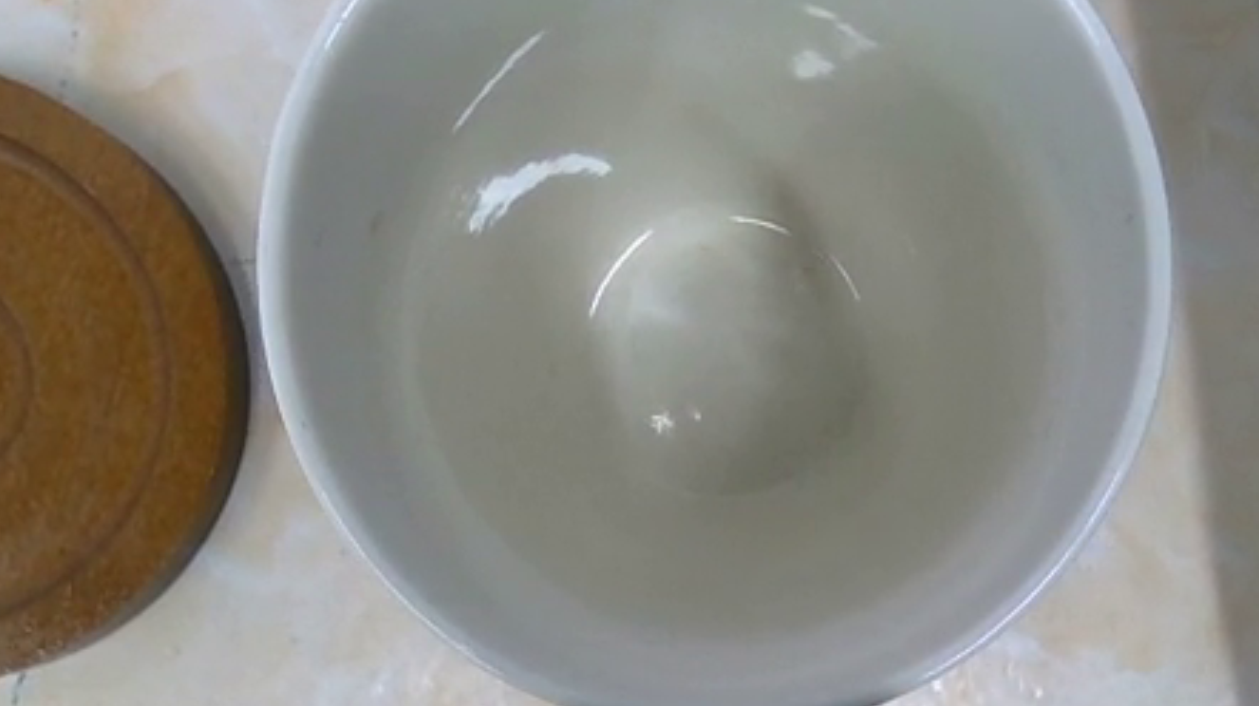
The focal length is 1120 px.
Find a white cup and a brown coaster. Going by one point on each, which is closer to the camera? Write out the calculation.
White cup: at (716, 257), depth ≈ 16.7 cm
Brown coaster: at (49, 334), depth ≈ 19.4 cm
Depths: 16.7 < 19.4
Closer to the camera: white cup
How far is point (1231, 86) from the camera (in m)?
0.224
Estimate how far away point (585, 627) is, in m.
0.113
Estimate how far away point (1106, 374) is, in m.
0.109
